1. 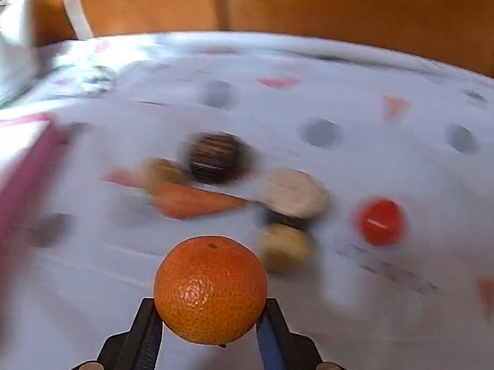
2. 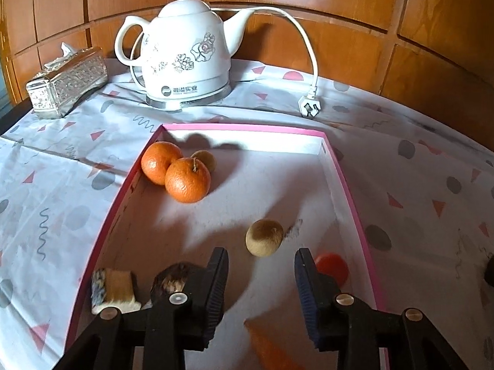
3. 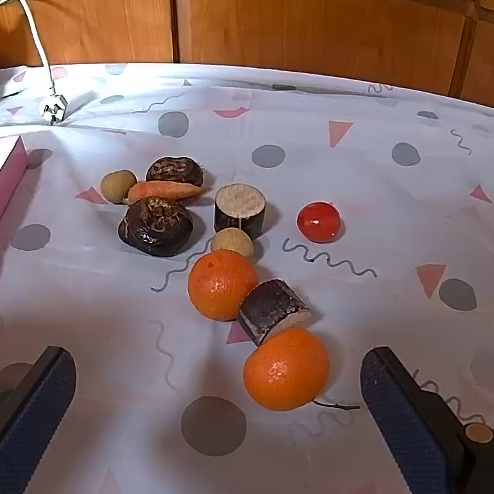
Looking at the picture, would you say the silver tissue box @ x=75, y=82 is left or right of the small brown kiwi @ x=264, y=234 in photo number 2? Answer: Left.
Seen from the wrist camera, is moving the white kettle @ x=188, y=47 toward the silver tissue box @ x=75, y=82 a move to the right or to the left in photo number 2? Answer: Left.
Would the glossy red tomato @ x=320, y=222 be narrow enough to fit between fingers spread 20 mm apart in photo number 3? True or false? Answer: False.
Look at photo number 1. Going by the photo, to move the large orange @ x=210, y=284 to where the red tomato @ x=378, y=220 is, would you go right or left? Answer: Right.
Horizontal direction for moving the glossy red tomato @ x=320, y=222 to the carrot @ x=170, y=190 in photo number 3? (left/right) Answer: Left.
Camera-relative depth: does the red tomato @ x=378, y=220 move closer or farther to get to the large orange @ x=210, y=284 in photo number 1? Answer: Closer.
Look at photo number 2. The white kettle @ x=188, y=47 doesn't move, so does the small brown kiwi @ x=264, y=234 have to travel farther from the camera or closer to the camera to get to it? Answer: Farther.
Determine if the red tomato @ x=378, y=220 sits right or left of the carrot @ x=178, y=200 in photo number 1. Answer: Right.
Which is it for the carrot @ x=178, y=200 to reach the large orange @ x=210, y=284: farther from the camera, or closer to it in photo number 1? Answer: Closer.
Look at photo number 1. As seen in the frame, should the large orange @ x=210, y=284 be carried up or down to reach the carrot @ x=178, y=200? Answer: Up.
